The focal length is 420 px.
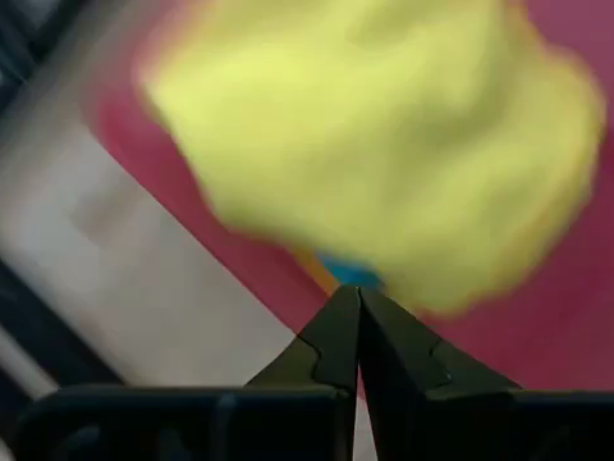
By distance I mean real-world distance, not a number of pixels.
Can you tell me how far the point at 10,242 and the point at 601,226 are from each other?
35.8 cm

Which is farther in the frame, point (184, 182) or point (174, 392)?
point (184, 182)

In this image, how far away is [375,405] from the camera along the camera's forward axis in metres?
0.08

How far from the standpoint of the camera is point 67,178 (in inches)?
10.60

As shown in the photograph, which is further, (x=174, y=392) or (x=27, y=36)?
(x=27, y=36)

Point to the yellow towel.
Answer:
(375, 142)

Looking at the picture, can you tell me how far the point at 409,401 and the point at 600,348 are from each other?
0.22 meters

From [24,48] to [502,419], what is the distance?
0.993ft

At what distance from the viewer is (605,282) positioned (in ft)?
0.70

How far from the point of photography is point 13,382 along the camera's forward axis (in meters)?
0.28

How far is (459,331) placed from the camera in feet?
0.75

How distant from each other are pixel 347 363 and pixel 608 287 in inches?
8.57

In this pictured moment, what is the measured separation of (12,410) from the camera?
278 mm

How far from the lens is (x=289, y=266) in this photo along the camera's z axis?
0.24 metres

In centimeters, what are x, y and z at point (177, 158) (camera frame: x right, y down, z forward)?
(-7.8, -4.3, 25.4)

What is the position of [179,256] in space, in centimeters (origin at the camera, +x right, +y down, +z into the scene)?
(-7.7, 1.6, 25.7)

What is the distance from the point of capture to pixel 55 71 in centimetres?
26.7

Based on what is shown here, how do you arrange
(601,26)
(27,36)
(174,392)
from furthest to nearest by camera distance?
1. (27,36)
2. (601,26)
3. (174,392)
